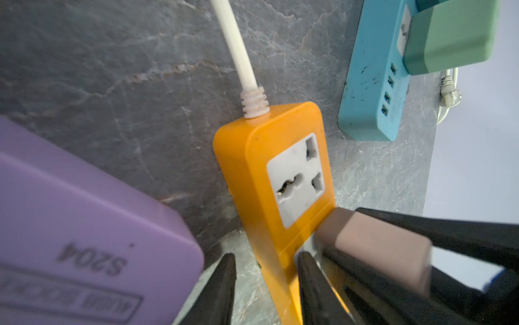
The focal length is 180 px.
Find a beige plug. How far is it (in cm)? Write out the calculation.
Location: (390, 248)
Edge pixels: (370, 266), (391, 224)
Apparent span = √((391 - 370)² + (266 - 224)²) = 47 px
Actual span ≈ 2.2 cm
Depth = focal length × actual span / apparent span = 180 × 2.2 / 47 = 8.4 cm
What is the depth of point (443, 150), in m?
0.398
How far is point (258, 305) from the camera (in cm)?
12.5
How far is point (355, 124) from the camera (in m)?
0.147
